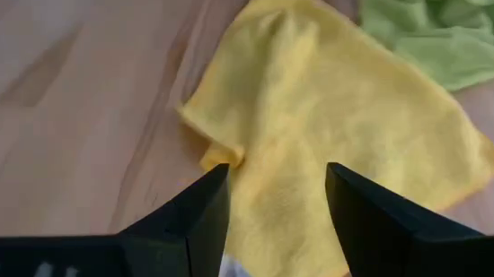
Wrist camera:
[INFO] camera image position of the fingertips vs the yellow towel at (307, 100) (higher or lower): Lower
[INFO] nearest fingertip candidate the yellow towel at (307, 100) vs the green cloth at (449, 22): The yellow towel
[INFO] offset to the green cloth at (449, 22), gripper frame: 21.2 cm right; 5.1 cm up; 24.6 cm forward
